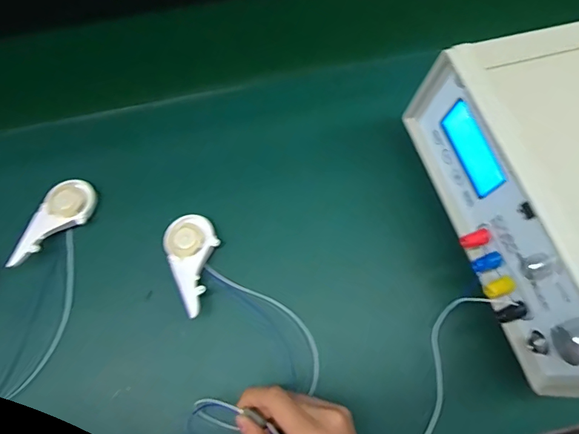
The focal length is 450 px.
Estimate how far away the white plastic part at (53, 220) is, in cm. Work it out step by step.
Endpoints: (6, 263), (96, 206)
True size ≈ 10.3 cm
Apparent size = √((96 − 6)² + (263 − 206)²) = 107 px
Depth = focal length × true size / apparent size = 450 × 10.3 / 107 = 43.3 cm
